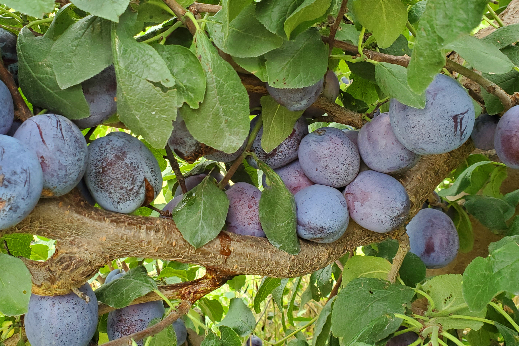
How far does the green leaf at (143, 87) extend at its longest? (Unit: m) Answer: 0.057 meters
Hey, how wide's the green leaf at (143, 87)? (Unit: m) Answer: 0.025 meters
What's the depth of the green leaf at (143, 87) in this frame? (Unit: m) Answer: 0.227 meters
